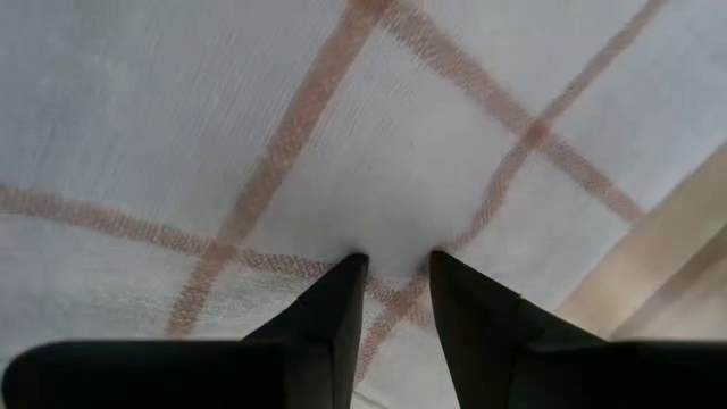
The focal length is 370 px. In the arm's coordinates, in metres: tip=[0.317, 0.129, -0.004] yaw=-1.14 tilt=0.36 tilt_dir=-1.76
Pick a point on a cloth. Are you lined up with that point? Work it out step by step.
Cloth: at (248, 138)
Where the gripper would land: (400, 271)
Gap right in the picture ≈ -0.037 m
Gap up in the picture ≈ 0.044 m
Picture right, in the arm's axes = (cos(yaw), sin(yaw)) = (cos(-1.14), sin(-1.14)) = (0.418, -0.909)
Picture up, in the arm's axes = (-sin(yaw), cos(yaw)) = (0.909, 0.418)
Move = gap right * picture right + gap up * picture up = -0.037 * (0.418, -0.909) + 0.044 * (0.909, 0.418) = (0.025, 0.052) m
New position = tip + move = (0.317, 0.129) + (0.025, 0.052) = (0.342, 0.181) m
Distance to move = sqrt(0.025^2 + 0.052^2) = 0.058 m
Lined up (within 0.02 m)? 0.058 >= 0.02, so no
